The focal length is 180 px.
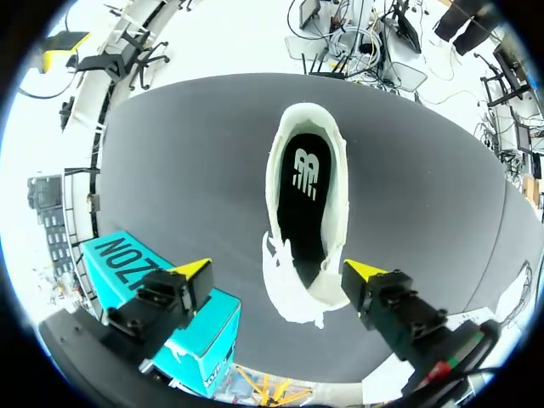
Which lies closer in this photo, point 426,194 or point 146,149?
point 426,194

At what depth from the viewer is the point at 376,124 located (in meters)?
0.216

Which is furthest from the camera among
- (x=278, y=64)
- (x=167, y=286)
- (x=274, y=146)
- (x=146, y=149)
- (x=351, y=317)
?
(x=278, y=64)

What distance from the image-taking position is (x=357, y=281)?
8.4 centimetres

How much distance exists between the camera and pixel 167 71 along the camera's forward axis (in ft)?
3.859

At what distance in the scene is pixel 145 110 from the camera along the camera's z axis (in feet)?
1.051

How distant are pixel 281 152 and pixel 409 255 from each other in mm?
257

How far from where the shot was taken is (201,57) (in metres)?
1.079

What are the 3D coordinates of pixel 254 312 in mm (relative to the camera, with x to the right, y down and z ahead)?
(-39, 217, 297)

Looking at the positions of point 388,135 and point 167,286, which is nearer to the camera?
point 167,286

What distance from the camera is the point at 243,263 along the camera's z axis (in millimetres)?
288

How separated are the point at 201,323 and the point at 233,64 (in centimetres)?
145.3

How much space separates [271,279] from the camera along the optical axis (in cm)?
22.8

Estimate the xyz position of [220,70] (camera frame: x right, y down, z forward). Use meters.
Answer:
(-0.408, -0.983, 1.045)

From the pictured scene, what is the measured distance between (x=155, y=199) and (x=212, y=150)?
0.589 feet

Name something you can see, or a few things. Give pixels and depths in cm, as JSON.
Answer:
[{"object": "flat black insole", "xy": [305, 205], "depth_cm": 21.3}, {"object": "white fabric sneaker", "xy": [339, 170], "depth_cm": 16.6}]

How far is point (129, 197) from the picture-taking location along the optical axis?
1.167 feet

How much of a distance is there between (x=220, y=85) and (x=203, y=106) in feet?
0.165
